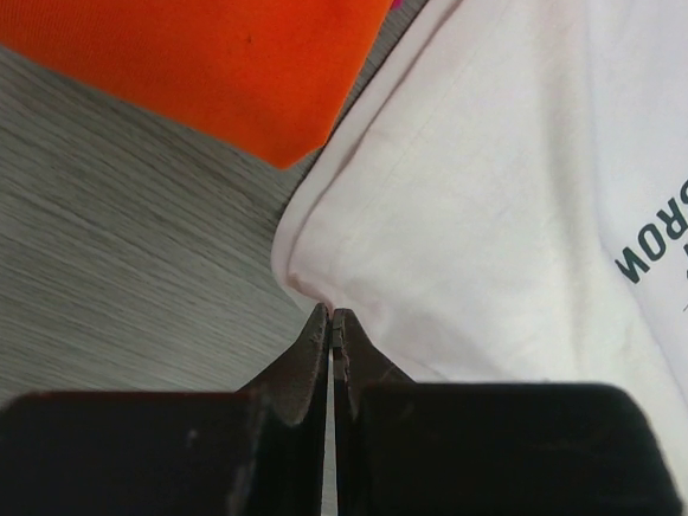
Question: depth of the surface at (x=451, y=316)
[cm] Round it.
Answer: The surface at (x=451, y=316) sits about 23 cm away.

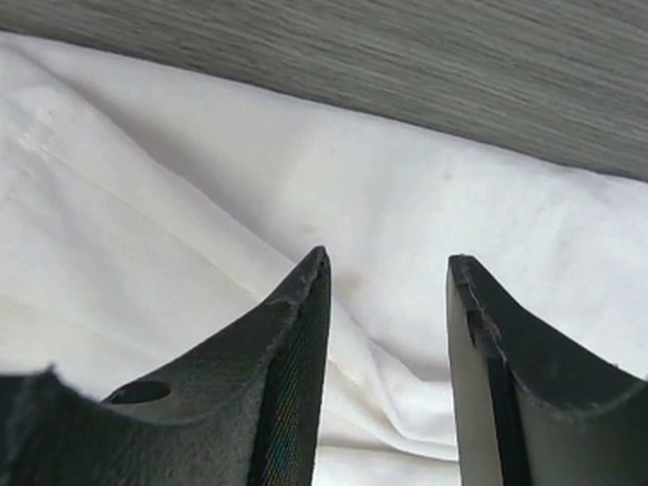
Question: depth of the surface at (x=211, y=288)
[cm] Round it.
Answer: The surface at (x=211, y=288) sits about 23 cm away.

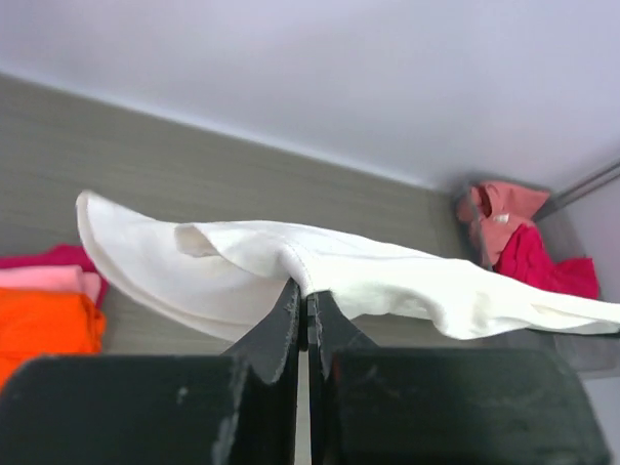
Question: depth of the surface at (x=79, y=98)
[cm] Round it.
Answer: The surface at (x=79, y=98) sits about 65 cm away.

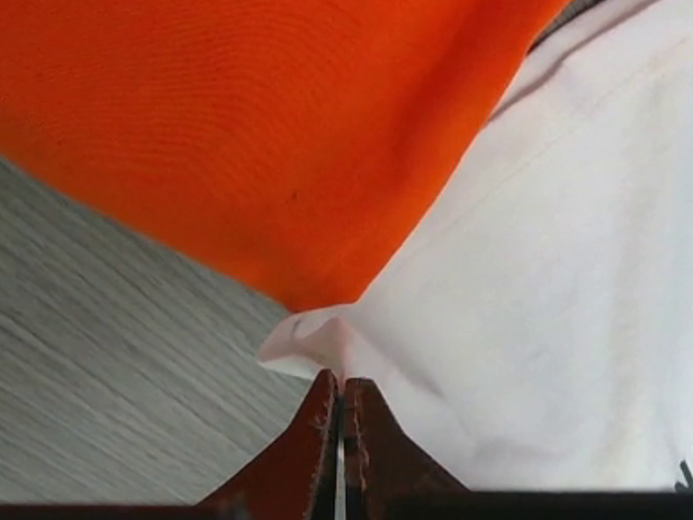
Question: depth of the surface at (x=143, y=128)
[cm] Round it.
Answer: The surface at (x=143, y=128) sits about 15 cm away.

